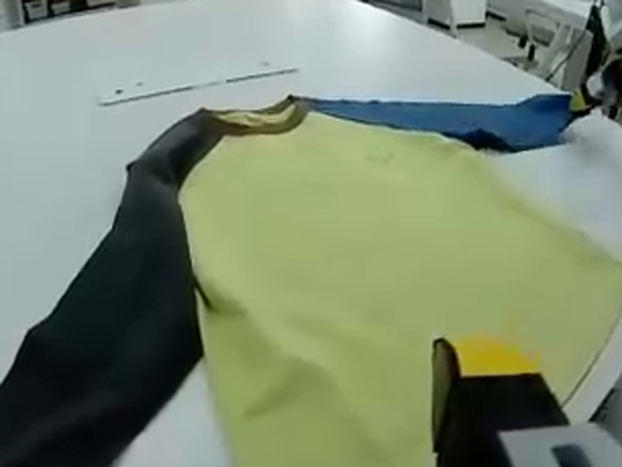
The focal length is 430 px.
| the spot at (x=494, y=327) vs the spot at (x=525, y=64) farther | the spot at (x=525, y=64) |
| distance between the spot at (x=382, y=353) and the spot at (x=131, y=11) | 39.4 in |
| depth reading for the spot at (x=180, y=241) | 12.0 in |
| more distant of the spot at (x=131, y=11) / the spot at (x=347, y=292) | the spot at (x=131, y=11) |
